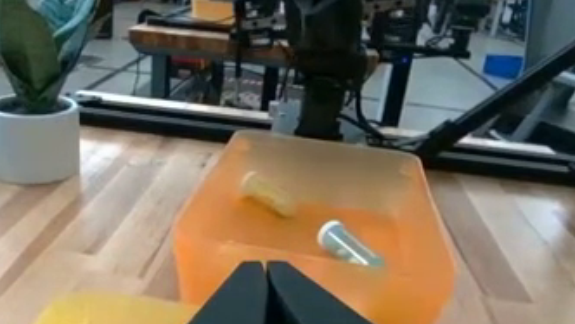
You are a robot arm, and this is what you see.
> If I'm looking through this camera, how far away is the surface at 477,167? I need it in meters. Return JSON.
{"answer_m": 0.791}
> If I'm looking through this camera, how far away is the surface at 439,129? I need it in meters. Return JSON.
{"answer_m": 0.781}
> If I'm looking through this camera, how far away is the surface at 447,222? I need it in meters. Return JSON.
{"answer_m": 0.628}
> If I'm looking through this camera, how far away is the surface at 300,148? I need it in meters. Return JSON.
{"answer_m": 0.615}
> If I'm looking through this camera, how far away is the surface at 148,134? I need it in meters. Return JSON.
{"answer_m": 0.792}
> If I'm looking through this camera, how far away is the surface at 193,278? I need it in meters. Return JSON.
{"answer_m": 0.384}
